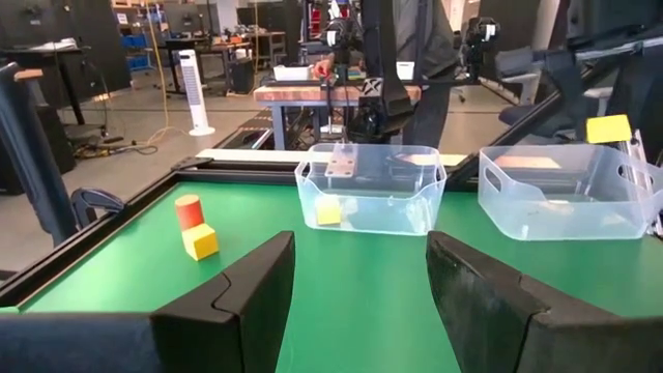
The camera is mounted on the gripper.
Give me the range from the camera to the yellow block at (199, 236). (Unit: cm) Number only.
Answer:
40.0
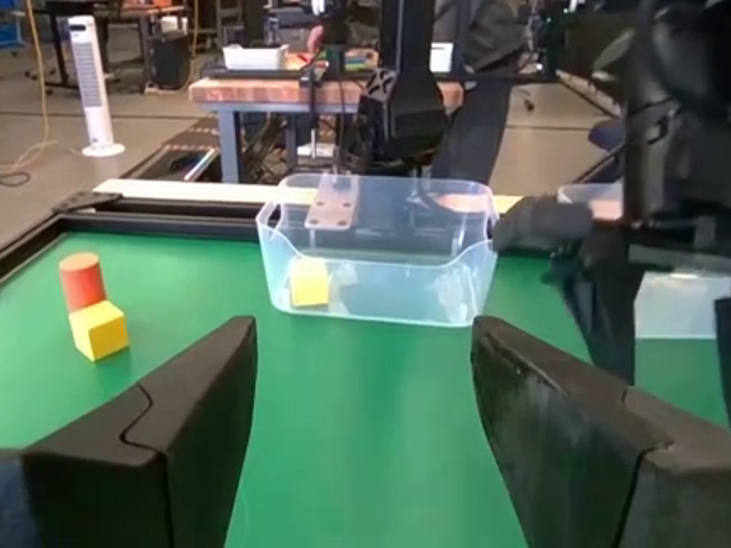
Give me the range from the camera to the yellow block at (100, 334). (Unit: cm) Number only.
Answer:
40.1
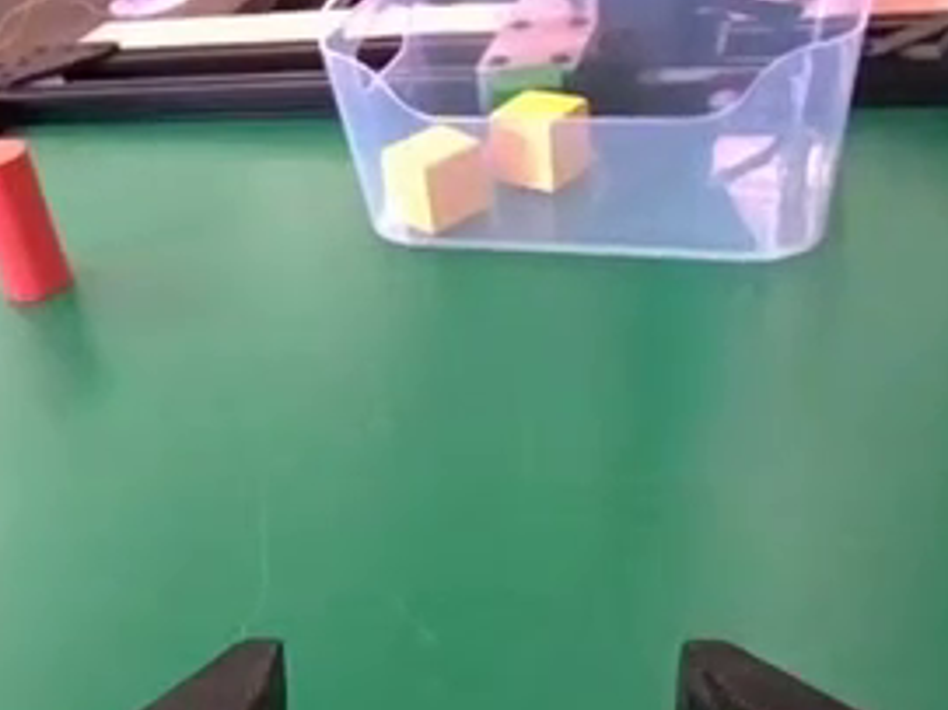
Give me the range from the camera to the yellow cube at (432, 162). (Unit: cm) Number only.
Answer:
43.1
